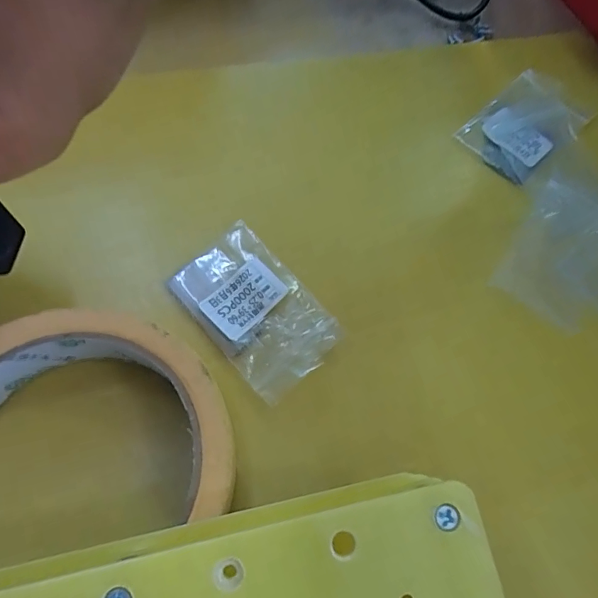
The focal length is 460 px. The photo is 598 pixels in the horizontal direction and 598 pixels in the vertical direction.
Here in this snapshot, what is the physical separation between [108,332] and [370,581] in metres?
0.10

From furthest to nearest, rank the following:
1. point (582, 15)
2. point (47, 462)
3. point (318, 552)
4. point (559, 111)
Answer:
point (582, 15) > point (559, 111) > point (47, 462) > point (318, 552)

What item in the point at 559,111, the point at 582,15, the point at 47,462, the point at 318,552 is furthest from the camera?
the point at 582,15

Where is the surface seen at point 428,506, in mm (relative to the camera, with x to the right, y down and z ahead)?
(28, 45, 100)

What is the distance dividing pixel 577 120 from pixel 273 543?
23.3cm

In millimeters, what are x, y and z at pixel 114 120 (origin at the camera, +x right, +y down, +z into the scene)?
(-89, -86, 224)

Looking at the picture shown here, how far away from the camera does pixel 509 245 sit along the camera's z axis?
0.623ft

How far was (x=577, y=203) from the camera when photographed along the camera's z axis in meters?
0.20

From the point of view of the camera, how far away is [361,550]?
9.6 centimetres

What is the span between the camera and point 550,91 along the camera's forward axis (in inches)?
8.97

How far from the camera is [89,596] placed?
8.8 cm

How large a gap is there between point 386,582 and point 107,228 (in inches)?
9.05

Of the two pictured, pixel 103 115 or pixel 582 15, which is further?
pixel 582 15

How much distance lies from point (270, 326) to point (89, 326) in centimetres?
6.2

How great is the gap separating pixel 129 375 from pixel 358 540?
0.10 m

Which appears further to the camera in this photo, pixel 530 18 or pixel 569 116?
pixel 530 18

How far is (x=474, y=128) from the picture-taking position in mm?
219

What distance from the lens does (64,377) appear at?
16.4cm

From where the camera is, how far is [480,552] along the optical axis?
0.10 m

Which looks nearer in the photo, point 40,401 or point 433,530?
point 433,530

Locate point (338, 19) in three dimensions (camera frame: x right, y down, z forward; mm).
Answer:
(21, -152, 254)

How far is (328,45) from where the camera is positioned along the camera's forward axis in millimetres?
245

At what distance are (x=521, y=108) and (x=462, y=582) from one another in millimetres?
208
